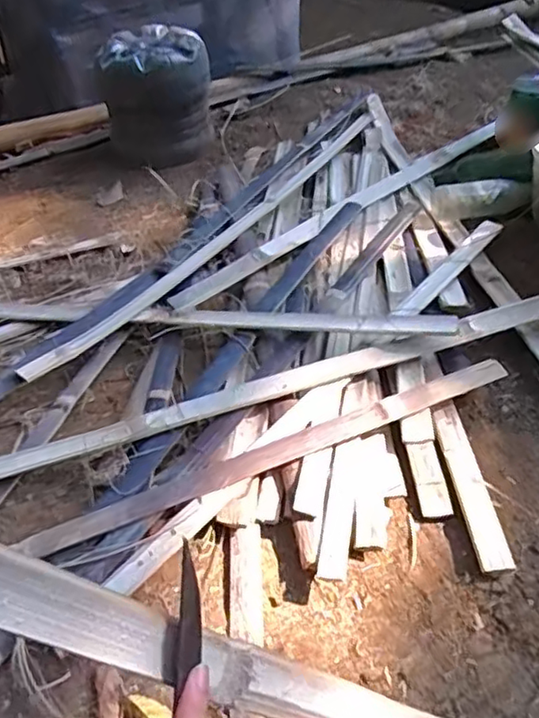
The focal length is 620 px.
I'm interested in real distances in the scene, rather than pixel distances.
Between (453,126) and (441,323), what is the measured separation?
2.983ft

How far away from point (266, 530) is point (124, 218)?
0.796m

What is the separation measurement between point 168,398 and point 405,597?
38.4cm

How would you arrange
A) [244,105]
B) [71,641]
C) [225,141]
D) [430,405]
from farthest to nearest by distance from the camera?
1. [244,105]
2. [225,141]
3. [430,405]
4. [71,641]

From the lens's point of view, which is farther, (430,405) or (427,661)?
(430,405)

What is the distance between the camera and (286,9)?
1897mm

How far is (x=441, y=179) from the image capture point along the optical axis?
118.3 centimetres

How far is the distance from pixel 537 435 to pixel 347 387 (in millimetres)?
244

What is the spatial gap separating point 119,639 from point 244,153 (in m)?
1.290

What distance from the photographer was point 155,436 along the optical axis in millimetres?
777

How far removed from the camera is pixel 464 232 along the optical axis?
1.089 metres

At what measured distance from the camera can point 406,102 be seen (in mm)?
1648

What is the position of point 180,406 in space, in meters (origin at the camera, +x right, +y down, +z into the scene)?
(-0.116, 0.058, 0.799)

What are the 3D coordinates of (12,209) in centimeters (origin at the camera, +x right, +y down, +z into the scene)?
(-56.6, -33.0, 132.6)

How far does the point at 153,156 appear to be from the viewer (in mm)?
1386

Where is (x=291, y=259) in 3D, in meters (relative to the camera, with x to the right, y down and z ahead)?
(0.035, -0.169, 1.041)

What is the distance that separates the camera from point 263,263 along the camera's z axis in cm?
101.1

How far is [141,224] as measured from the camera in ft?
4.131

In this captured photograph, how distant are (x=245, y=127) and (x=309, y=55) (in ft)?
1.742

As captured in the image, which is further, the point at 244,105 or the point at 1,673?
the point at 244,105

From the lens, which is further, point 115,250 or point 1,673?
point 115,250

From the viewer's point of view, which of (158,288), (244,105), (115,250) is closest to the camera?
(158,288)

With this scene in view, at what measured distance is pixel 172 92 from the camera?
1.331 m
